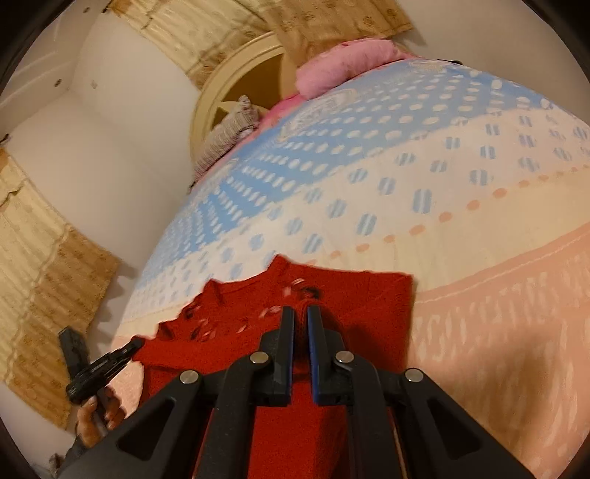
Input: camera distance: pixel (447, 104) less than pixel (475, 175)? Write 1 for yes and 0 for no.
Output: 0
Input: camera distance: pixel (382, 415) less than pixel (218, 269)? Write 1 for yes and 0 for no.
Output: 1
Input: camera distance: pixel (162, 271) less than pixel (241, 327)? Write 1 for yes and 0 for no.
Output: 0
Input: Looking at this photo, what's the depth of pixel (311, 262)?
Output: 25.8cm.
